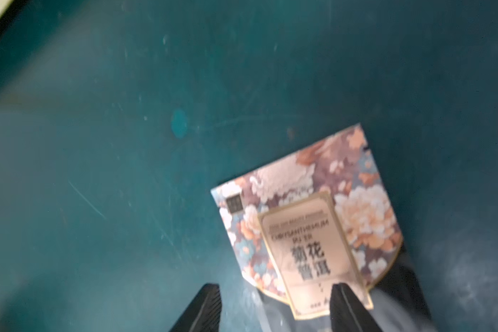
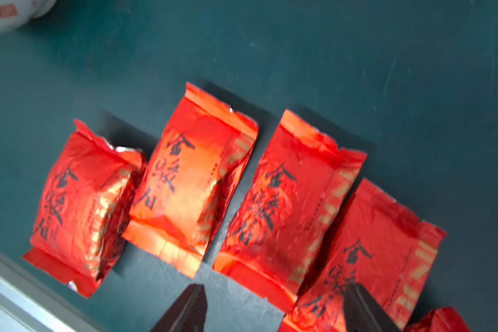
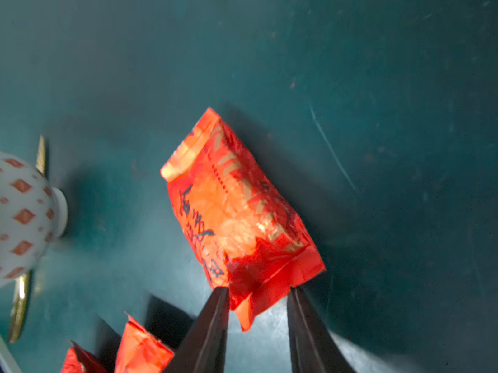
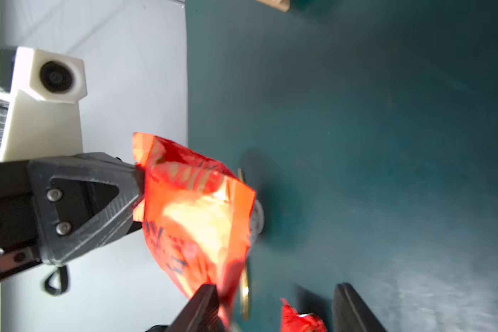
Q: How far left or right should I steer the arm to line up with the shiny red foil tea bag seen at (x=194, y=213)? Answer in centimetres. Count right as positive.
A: -3.0
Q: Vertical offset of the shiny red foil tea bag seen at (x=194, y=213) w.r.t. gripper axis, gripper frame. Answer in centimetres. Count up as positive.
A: 2.6
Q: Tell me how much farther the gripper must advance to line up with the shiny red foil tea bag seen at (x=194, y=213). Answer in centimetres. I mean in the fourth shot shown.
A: 1.8
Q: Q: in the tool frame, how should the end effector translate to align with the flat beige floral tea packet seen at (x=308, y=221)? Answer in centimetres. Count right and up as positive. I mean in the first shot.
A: 1.9, 1.6
